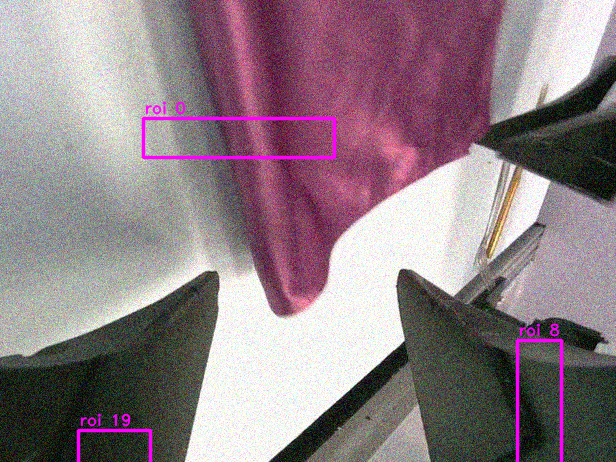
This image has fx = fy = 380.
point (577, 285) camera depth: 72.7 centimetres
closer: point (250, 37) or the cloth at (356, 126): point (250, 37)
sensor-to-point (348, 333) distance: 29.4 centimetres
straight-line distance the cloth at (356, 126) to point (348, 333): 16.4 centimetres
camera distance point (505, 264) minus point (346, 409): 25.6 centimetres
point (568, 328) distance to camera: 47.0 centimetres
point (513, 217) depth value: 53.6 centimetres
